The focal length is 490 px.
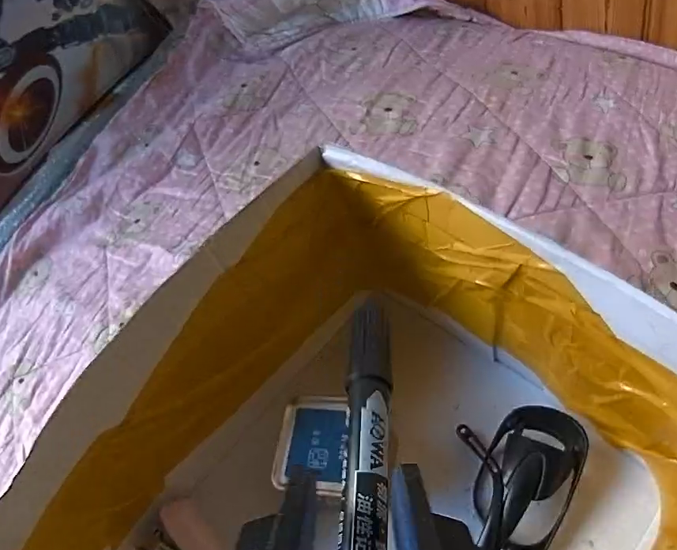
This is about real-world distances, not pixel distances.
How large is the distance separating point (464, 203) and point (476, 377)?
0.12 metres

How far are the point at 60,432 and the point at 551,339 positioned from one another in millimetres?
222

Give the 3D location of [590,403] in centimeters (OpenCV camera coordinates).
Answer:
(12.2, 5.8, 20.7)

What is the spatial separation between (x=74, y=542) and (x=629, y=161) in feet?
1.49

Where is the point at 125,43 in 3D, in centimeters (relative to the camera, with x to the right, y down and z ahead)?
(-29.6, -33.8, 58.8)

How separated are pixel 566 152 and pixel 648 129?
0.297 ft

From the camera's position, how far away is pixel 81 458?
0.642ft

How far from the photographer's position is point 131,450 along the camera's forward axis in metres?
0.22

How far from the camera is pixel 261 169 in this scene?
1.388 feet

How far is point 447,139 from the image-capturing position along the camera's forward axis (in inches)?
15.09

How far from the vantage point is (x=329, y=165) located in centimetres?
22.4

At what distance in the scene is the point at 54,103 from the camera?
55.0 centimetres

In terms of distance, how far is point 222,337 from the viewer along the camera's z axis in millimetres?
235

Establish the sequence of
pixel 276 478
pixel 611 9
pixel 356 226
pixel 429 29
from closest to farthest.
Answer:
1. pixel 276 478
2. pixel 356 226
3. pixel 611 9
4. pixel 429 29

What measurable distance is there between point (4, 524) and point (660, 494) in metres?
0.32

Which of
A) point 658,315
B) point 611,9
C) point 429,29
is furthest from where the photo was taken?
point 429,29

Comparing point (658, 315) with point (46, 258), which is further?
point (46, 258)

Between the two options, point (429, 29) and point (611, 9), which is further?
point (429, 29)

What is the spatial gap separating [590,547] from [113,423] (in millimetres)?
241

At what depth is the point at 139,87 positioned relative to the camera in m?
0.56

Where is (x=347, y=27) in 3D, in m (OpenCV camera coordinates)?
(0.010, -0.296, 0.526)

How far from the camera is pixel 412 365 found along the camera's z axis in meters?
0.27

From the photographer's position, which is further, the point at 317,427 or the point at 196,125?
the point at 196,125
